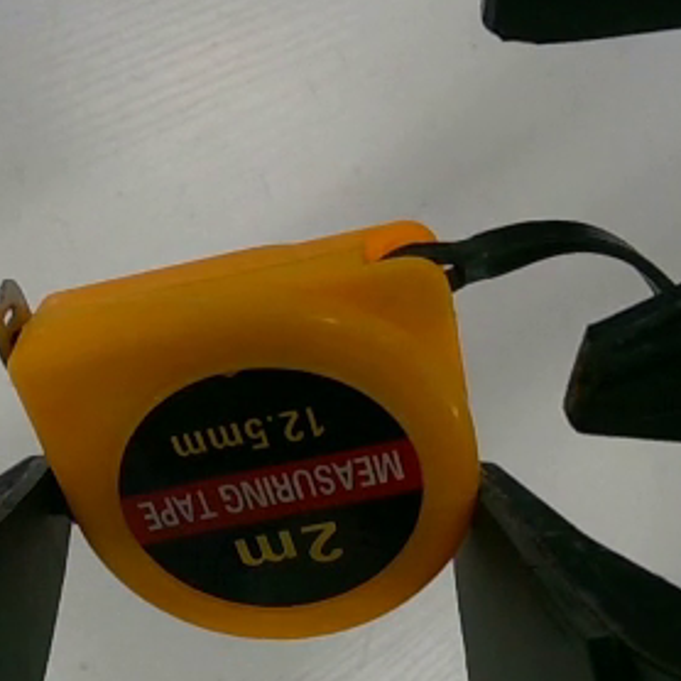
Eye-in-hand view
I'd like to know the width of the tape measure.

Roughly 0.053 m.

